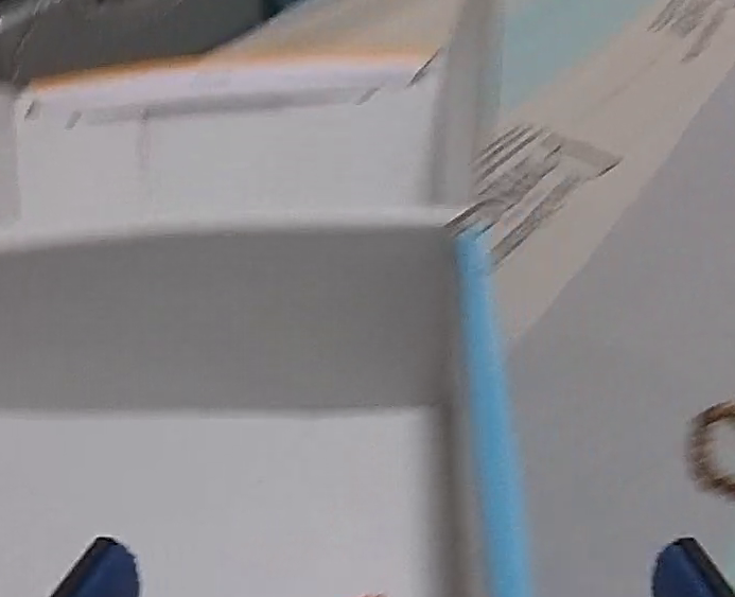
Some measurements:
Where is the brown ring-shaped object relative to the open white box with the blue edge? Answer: The brown ring-shaped object is to the right of the box, on the grey surface.
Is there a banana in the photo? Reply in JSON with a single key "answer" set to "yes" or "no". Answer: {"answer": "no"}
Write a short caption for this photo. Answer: Blurry wrist-camera view into an open white box
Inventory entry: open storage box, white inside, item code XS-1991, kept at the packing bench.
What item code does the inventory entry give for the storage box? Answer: The item code for the storage box is XS-1991.
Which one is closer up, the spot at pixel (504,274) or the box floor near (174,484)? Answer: The box floor near (174,484)
